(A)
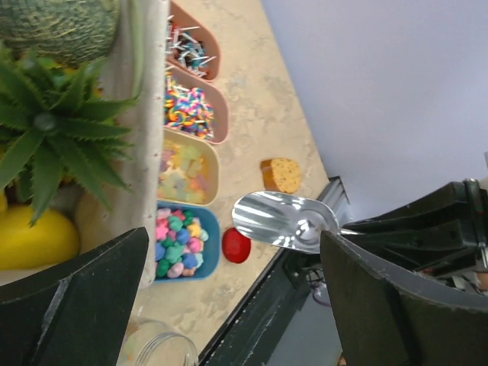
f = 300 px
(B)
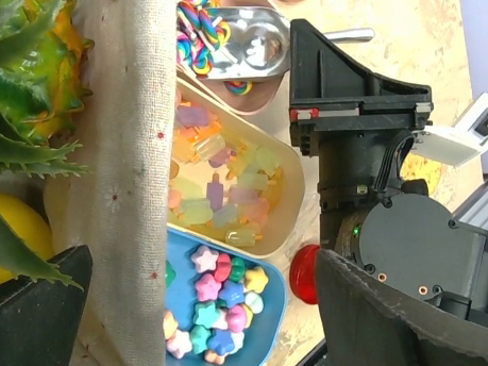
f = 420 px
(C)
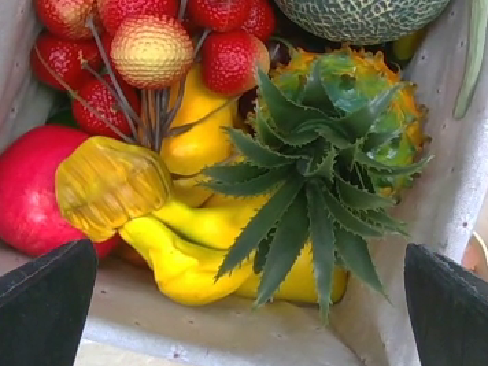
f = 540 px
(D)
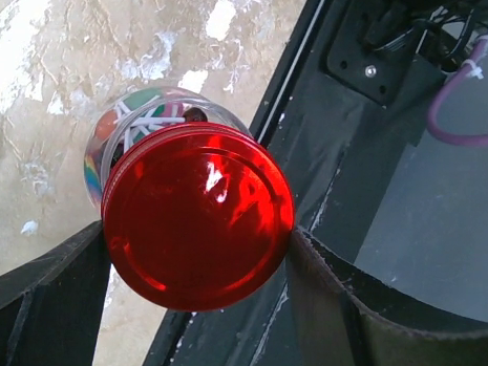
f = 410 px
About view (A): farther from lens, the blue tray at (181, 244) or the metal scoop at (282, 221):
blue tray
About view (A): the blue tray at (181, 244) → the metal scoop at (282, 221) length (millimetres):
173
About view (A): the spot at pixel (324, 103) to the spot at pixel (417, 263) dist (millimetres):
602
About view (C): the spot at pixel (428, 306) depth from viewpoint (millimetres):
125
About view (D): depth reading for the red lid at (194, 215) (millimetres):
128
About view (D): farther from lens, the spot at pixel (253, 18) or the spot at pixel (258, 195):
spot at pixel (253, 18)
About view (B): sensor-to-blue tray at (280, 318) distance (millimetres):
373
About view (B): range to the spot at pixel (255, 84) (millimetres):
361
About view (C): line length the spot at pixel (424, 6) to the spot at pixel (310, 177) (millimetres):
120
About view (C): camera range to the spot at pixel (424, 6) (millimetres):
271
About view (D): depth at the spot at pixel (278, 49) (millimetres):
295
